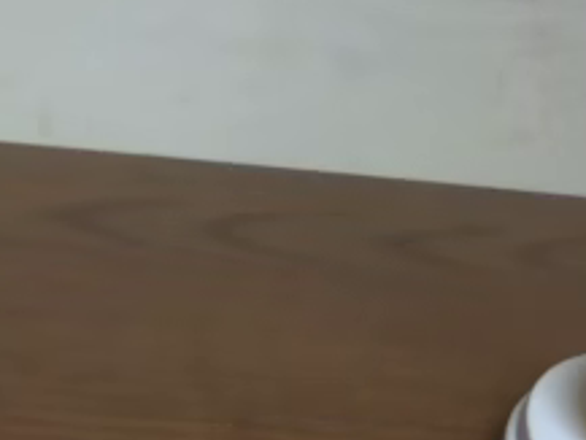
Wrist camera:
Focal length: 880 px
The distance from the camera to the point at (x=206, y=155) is 61.1 cm.
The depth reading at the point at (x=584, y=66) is 61.3 cm.
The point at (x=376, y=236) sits 54.7 cm from the camera.
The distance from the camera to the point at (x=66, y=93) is 58.1 cm.
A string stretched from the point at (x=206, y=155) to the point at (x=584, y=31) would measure 27.1 cm.
